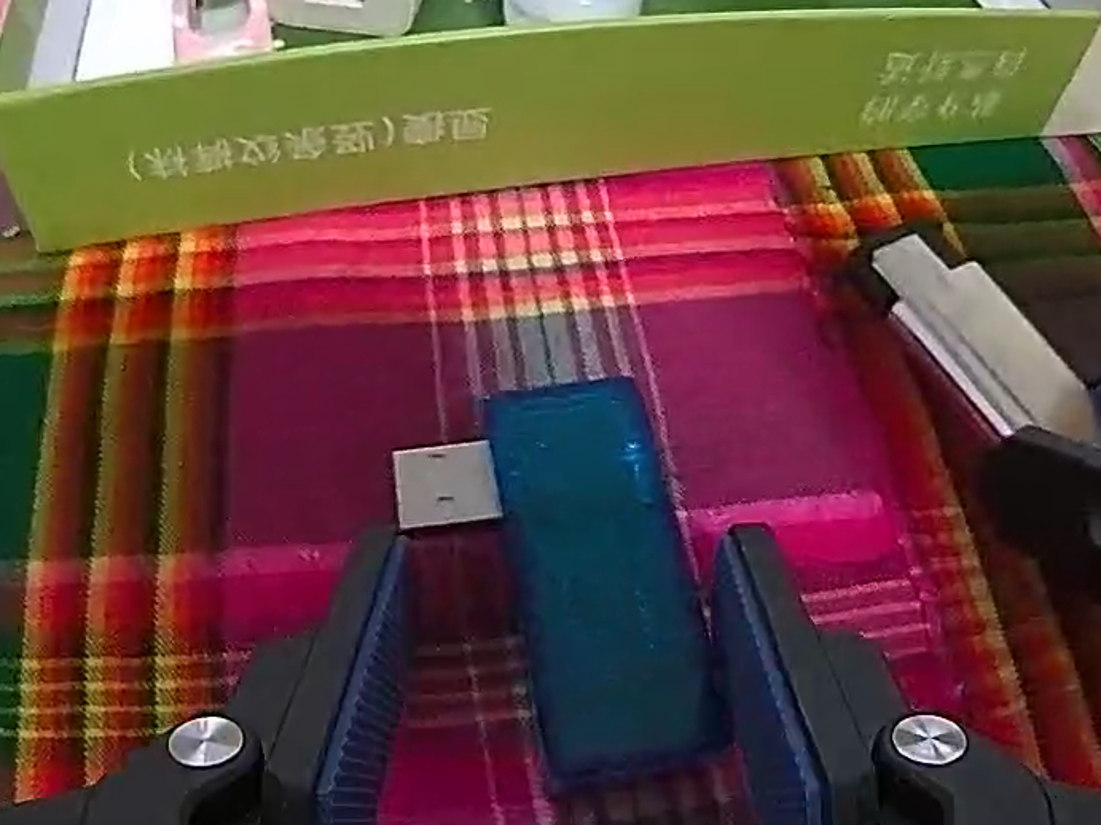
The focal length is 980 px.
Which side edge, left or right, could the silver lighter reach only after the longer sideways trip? Left.
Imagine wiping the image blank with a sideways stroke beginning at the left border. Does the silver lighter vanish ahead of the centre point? No.
